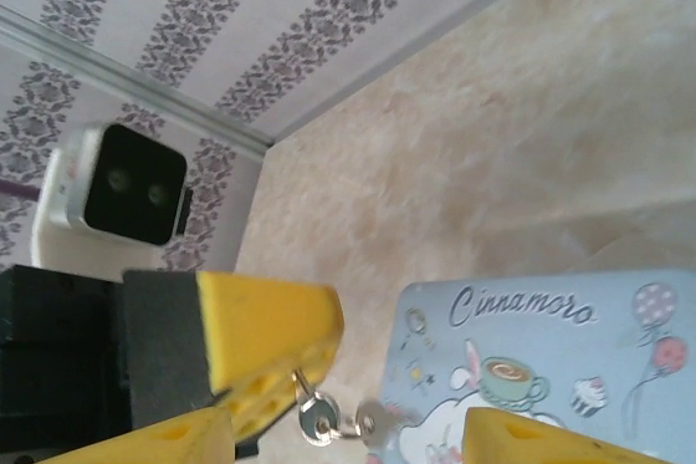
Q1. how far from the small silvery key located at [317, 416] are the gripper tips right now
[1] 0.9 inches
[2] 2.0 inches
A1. 2

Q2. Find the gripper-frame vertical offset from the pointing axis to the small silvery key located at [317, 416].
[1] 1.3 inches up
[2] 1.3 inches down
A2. 2

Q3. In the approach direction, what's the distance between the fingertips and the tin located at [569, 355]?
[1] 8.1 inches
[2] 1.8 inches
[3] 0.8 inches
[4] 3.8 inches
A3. 4

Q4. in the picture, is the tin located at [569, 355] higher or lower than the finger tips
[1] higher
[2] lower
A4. 1

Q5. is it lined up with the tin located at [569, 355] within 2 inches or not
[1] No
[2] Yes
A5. 1

